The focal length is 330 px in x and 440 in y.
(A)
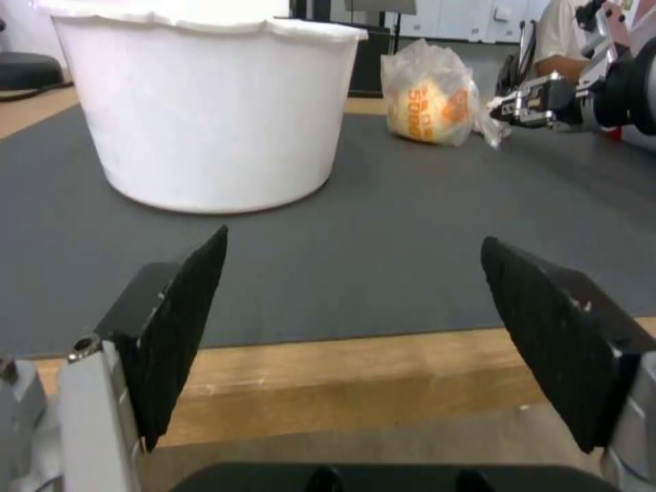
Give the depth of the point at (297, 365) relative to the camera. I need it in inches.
5 in

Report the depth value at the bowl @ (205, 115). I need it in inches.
7 in

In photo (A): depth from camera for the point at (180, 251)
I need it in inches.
7 in

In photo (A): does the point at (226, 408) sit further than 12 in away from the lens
no

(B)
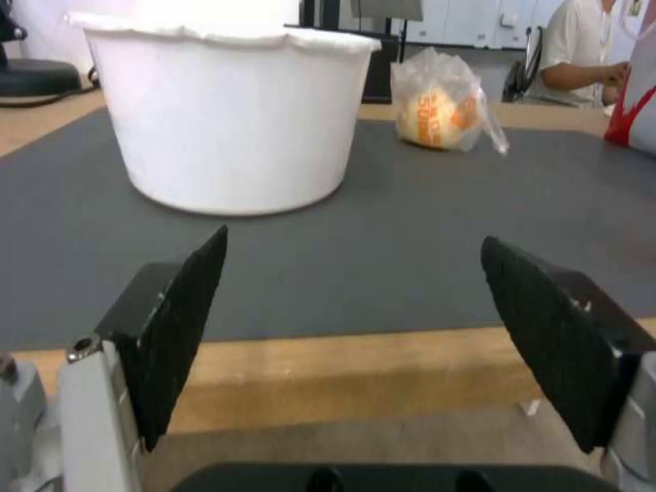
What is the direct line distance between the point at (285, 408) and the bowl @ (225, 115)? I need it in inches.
5 in

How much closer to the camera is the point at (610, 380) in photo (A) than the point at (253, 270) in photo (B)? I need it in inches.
5 in

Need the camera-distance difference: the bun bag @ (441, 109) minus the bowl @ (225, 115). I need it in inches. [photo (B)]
7 in

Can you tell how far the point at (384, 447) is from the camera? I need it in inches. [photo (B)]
41 in

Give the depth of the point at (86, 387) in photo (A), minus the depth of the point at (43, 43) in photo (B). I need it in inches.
-22 in

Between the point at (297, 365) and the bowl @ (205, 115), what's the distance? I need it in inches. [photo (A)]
4 in

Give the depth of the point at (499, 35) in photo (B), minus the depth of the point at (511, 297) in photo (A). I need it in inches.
106 in

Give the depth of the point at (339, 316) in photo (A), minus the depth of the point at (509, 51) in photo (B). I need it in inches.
-110 in

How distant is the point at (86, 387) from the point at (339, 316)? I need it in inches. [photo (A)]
4 in

